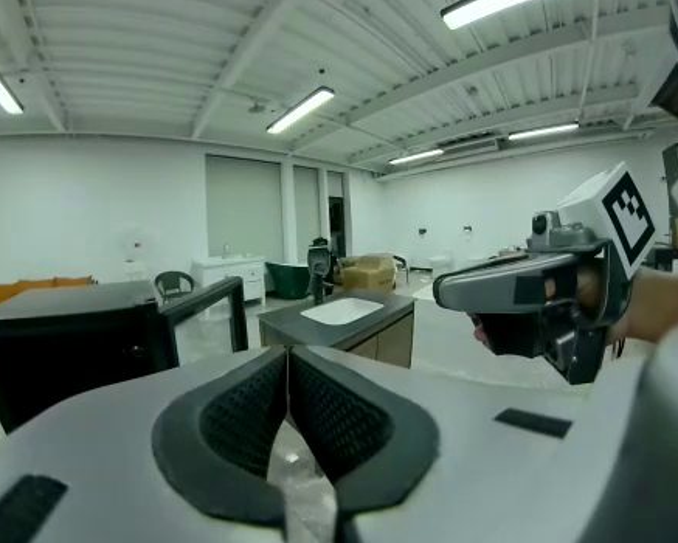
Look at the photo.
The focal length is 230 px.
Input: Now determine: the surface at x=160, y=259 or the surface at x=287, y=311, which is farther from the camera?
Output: The surface at x=160, y=259.
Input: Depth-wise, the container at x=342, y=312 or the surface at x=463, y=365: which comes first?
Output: The container at x=342, y=312.
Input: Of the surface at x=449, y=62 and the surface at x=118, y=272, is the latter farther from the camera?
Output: Yes.
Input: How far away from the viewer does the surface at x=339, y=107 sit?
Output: 2.84 m.
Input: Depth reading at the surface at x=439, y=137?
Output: 3.80 m.
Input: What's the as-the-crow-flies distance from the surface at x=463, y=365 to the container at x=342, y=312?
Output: 1.30 m.
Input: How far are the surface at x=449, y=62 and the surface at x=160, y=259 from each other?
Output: 4.45 m.
